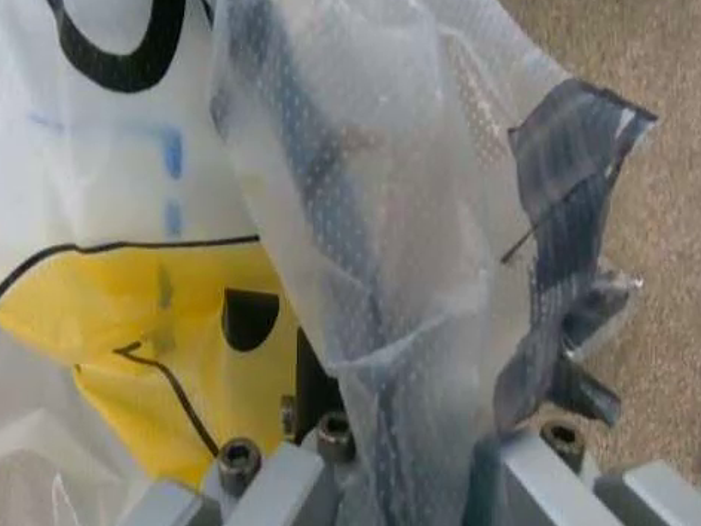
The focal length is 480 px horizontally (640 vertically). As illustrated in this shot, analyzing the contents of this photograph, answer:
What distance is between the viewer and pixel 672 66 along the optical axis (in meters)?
0.422

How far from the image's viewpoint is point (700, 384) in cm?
37.7

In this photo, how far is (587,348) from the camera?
39.8cm

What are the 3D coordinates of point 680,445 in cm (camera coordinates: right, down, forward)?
(24.5, 10.2, 37.1)

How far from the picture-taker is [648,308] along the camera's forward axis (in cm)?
39.6

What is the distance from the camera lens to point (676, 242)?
400 millimetres

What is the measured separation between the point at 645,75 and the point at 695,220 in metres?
0.100

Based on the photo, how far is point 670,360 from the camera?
0.385m

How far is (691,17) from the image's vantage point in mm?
424

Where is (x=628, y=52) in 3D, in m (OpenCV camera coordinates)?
(0.235, -0.133, 0.433)

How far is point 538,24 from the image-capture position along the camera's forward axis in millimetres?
455

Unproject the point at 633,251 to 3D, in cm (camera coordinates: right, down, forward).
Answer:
(22.7, -0.6, 40.6)

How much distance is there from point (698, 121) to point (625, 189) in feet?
0.216

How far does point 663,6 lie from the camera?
43.1 centimetres
